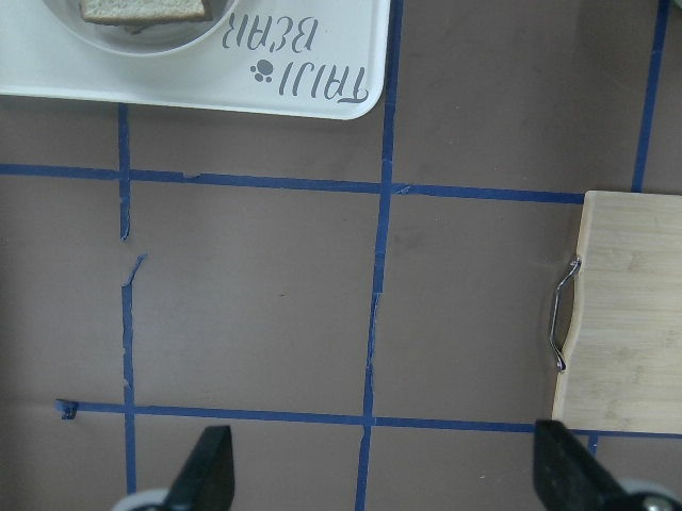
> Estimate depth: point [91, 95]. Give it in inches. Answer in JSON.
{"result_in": 17.4}
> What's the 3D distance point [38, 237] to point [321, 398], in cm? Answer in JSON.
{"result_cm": 31.5}
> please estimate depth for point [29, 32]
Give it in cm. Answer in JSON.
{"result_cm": 43.7}
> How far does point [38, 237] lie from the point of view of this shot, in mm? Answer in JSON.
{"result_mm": 470}
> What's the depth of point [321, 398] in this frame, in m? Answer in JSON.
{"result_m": 0.506}
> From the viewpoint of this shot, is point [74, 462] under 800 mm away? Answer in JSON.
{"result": true}
